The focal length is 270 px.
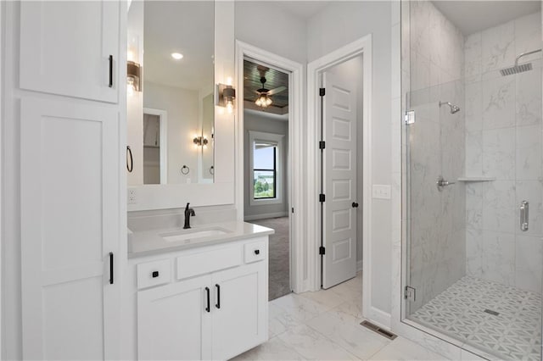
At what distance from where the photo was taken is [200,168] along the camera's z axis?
222cm

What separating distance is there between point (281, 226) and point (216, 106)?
4778 mm

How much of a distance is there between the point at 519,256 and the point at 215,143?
2.83 m

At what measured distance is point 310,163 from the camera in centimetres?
289

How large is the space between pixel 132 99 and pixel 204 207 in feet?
3.09

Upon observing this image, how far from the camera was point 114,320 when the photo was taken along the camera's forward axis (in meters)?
1.24

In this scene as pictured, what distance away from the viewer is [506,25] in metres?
2.93

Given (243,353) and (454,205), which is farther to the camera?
(454,205)

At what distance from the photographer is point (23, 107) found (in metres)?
1.04

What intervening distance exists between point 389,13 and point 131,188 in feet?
7.86

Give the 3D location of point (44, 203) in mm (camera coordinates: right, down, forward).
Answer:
(-894, 92, 1081)

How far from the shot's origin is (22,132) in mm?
1031

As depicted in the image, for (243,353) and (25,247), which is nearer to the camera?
(25,247)

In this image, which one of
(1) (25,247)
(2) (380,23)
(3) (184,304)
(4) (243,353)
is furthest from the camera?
(2) (380,23)

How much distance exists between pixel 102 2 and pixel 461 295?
3.34 meters

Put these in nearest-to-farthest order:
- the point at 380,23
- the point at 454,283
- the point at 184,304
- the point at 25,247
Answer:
the point at 25,247 → the point at 184,304 → the point at 380,23 → the point at 454,283

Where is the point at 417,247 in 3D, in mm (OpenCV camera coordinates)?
(1240, 564, 2326)

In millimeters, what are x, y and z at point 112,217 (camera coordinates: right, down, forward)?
(-714, 166, 1231)

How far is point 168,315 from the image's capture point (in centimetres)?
149

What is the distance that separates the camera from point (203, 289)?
160 centimetres

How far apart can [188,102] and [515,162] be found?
110 inches

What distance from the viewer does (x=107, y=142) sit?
3.96 ft

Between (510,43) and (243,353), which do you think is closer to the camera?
(243,353)
